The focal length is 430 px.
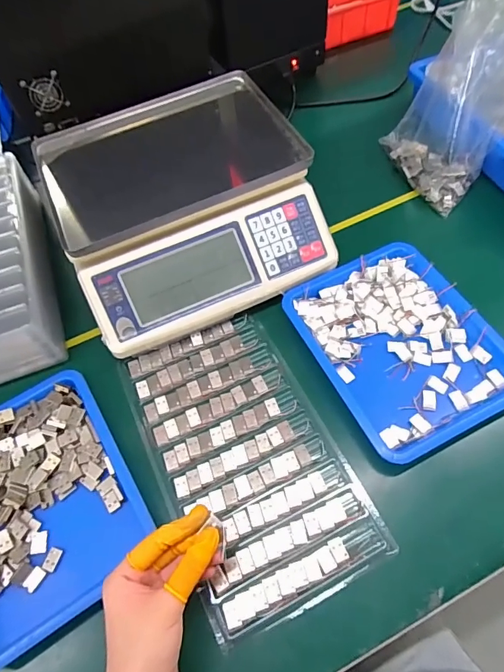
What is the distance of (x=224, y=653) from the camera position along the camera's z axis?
1.113 ft

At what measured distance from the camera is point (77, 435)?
430 millimetres

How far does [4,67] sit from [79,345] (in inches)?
13.86

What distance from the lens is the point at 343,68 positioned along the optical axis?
819 millimetres

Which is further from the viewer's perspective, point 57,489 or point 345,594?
point 57,489

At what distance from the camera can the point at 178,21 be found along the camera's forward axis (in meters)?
0.793

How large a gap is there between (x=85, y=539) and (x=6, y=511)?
80 mm

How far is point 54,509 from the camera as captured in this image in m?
0.409

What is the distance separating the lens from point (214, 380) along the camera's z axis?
0.459 meters

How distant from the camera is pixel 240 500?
15.62 inches

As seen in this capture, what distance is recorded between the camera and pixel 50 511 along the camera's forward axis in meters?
0.408

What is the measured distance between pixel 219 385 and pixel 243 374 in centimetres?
2.9

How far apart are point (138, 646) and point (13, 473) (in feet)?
0.715

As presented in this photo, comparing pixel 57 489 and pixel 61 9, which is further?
pixel 61 9

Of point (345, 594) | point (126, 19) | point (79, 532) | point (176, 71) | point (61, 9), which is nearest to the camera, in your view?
point (345, 594)

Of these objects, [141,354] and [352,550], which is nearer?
[352,550]

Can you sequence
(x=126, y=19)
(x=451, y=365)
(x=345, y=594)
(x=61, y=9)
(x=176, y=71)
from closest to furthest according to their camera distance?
(x=345, y=594) < (x=451, y=365) < (x=61, y=9) < (x=126, y=19) < (x=176, y=71)

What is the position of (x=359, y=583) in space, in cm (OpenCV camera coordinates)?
(9.1, 20.9, 36.6)

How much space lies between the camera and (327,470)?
40.4 centimetres

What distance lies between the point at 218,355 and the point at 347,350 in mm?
139

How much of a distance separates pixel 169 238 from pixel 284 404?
0.216 meters

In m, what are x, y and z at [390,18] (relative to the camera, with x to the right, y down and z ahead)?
(0.247, -0.568, 0.773)

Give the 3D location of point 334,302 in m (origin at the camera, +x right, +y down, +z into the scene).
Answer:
(0.093, -0.038, 0.485)
